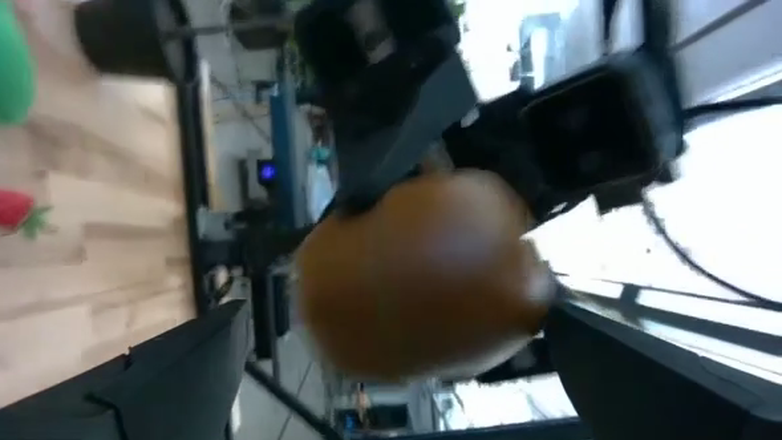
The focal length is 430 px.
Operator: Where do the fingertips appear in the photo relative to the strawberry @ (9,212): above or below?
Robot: The fingertips appear below the strawberry @ (9,212) in the photo.
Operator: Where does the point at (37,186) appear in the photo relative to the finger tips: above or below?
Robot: In the photo, the point at (37,186) is above the finger tips.
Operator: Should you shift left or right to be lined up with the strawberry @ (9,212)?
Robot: My answer: left.
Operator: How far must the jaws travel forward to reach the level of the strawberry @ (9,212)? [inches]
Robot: Approx. 8.7 inches.
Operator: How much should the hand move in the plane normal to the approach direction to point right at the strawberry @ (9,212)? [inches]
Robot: The gripper should go 11.2 inches left and 1.3 inches down.
